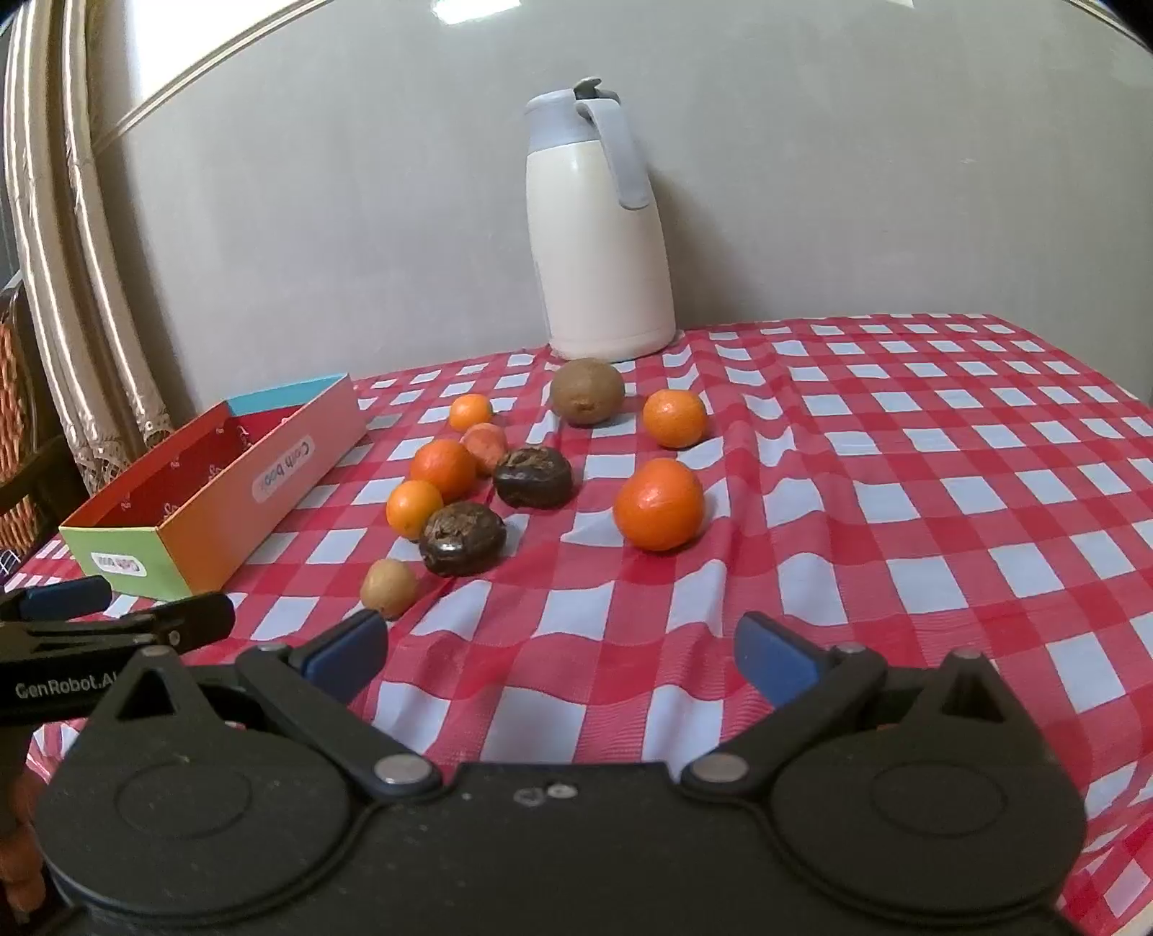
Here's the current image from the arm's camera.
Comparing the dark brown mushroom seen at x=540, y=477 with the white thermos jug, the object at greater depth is the white thermos jug.
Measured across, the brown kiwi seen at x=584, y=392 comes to two inches.
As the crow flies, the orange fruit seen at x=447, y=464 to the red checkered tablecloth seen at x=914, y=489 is ten inches.
